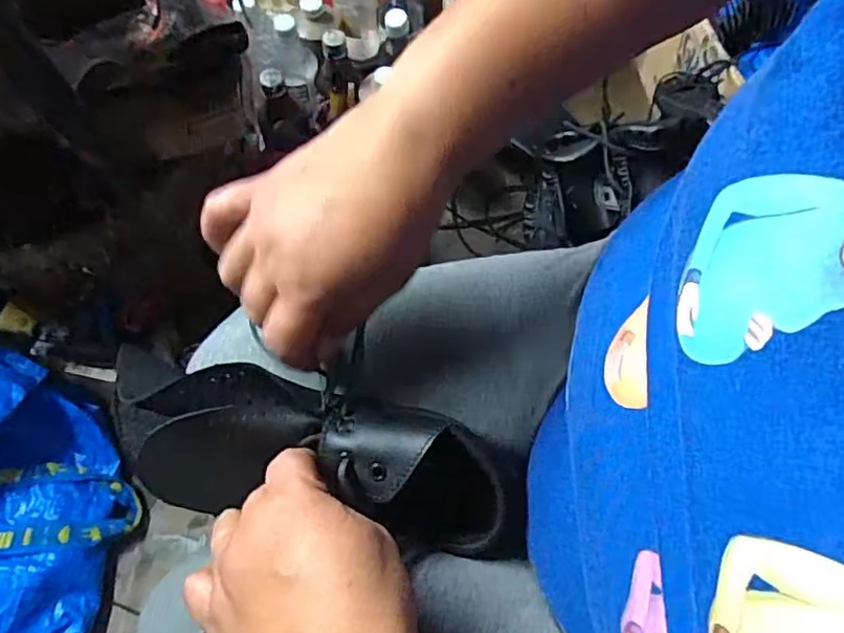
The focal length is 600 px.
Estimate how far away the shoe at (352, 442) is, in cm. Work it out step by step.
Opposite edges: (125, 421), (523, 486)
Physical size parallel to the image plane: about 21.8 cm
Apparent size = sqrt((523 - 125)^2 + (486 - 421)^2) = 403 px
Depth = focal length * physical size / apparent size = 600 * 21.8 / 403 = 32.5 cm
